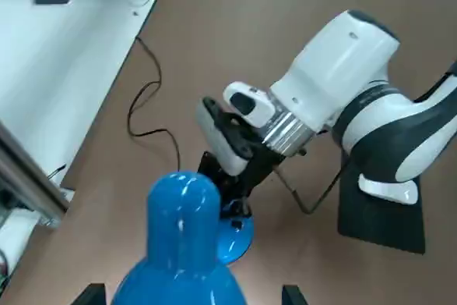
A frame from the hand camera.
hand-frame displacement to the lampshade at (179, 289) (millimetres; use signs: + is right and down and forward)	[-7, -5, -11]
